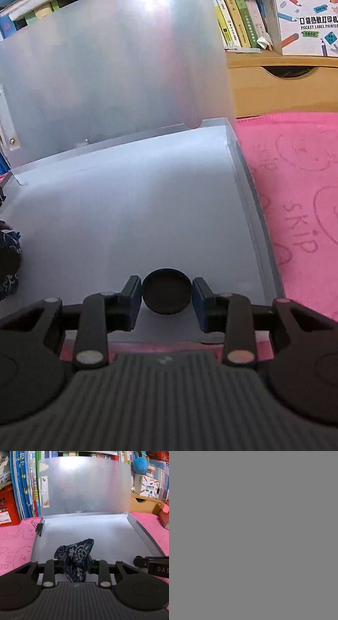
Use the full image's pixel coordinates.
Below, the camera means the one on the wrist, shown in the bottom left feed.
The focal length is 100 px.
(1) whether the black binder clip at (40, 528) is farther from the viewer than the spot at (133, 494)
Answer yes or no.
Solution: No
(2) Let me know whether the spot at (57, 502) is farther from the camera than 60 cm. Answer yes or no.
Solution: No
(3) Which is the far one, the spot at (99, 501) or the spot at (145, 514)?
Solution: spot at (145, 514)
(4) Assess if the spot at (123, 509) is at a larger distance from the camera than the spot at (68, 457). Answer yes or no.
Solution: Yes
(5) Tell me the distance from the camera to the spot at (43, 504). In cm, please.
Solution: 26.8
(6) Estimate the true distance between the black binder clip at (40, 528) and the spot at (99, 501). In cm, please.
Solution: 20.3
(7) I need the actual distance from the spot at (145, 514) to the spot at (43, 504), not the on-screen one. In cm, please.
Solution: 42.8
